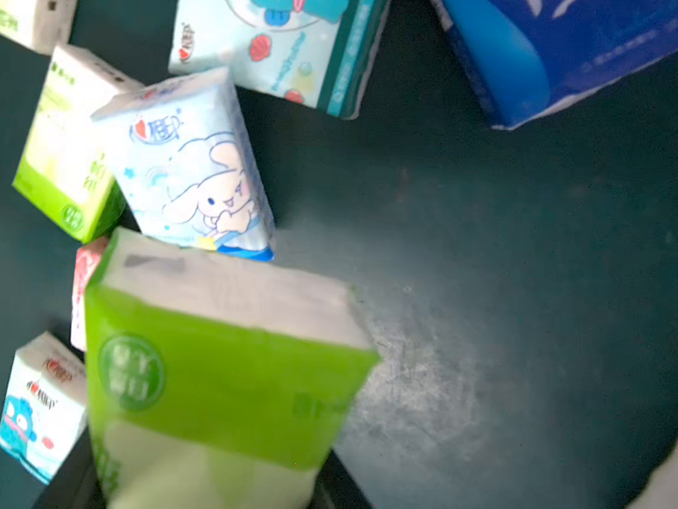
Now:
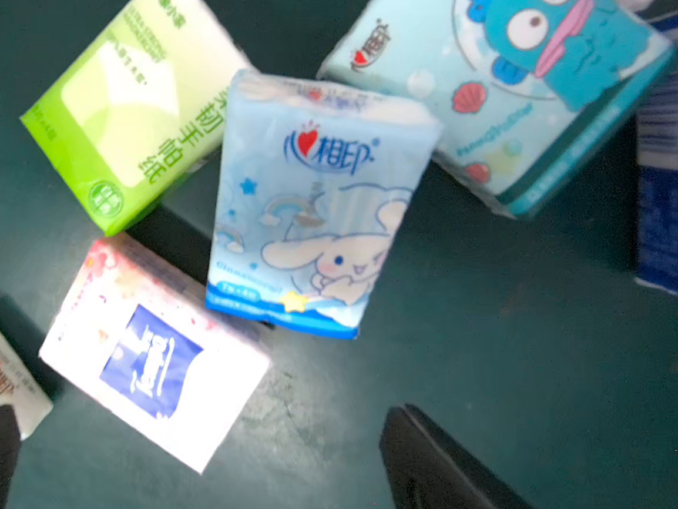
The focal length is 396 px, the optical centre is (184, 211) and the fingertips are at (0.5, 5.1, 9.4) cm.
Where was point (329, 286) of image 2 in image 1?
[219, 223]
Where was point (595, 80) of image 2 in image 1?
out of view
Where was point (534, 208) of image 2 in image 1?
[347, 106]
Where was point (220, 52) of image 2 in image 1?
[101, 90]
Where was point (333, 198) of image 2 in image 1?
[178, 158]
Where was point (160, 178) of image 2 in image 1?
[98, 190]
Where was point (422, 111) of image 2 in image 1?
[221, 73]
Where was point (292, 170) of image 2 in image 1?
[145, 151]
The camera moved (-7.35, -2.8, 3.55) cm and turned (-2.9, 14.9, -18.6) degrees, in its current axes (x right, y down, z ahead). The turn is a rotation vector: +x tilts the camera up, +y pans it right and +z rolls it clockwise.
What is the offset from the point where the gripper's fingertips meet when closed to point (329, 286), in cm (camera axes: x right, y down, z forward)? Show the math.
Match in image 1: (219, 223)
Lens distortion: small
With the camera's turn undone = (219, 223) rotated by (2.9, -14.9, 18.6) degrees = (115, 197)
Shift in x = 115 − 329 = -214 px
Pixels from centre = 115 − 184 = -69 px
Depth = (focal length × move right − pixels from centre × move ahead) / shift = (396 × (-7.35) − (-69) × 3.55) / (-214) = (-2910.6 − (-244.95)) / (-214) = -2665.65 / (-214) = 12.5 cm
Right of the camera ≈ 4.6 cm
Down from the camera ≈ 2.2 cm
From the fingertips = (right, down, depth) − fingertips = (4.6, 2.2, 12.5) − (0.5, 5.1, 9.4) = (4.1, -2.9, 3.1) cm
Between the fingers? no
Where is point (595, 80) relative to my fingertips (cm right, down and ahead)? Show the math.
Match in image 1: out of view, so can't triangulate
Estimated depth ≈ 10.6 cm
Right of the camera ≈ 11.0 cm
Down from the camera ≈ -3.3 cm
From the fingertips = (right, down, depth) − fingertips = (11.0, -3.3, 10.6) − (0.5, 5.1, 9.4) = (10.5, -8.4, 1.2) cm
Between the fingers? no
